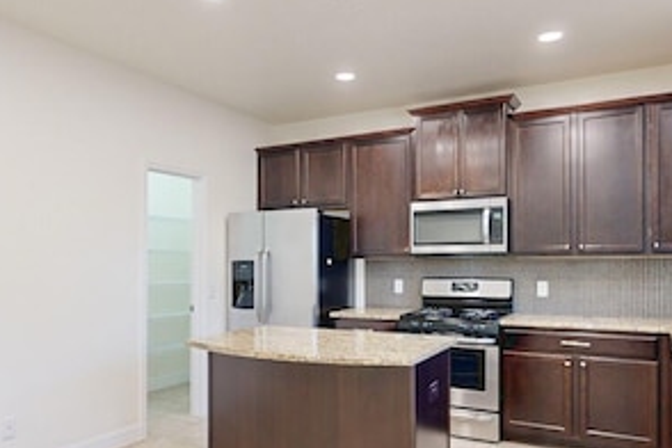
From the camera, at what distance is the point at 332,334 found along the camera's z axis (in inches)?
125

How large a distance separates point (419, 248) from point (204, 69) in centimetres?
222

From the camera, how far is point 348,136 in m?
5.22

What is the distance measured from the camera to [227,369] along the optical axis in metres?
2.96

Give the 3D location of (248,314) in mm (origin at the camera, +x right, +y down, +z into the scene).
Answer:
(-810, 829, 4885)

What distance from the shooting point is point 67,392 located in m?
3.48

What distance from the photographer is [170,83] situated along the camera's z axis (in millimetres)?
4483

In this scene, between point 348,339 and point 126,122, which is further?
point 126,122

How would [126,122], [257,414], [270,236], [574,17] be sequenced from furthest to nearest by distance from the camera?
1. [270,236]
2. [126,122]
3. [574,17]
4. [257,414]

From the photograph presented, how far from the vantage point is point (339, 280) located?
5.02 m

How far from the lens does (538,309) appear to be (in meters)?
4.59

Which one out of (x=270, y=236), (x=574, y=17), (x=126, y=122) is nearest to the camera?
(x=574, y=17)

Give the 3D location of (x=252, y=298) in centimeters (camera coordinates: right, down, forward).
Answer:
(-76, 68, 485)

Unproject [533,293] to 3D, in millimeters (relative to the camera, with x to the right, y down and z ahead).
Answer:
(1615, 595, 4617)

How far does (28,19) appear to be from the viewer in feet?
10.8

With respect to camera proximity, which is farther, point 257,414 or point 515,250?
point 515,250

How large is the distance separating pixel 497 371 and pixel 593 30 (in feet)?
7.64

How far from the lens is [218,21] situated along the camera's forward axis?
3368mm

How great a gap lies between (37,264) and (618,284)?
13.7ft

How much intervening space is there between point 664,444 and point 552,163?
207 centimetres

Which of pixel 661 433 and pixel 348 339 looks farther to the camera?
pixel 661 433

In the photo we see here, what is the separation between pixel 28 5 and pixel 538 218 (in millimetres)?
3701

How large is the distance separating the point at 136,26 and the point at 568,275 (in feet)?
12.0
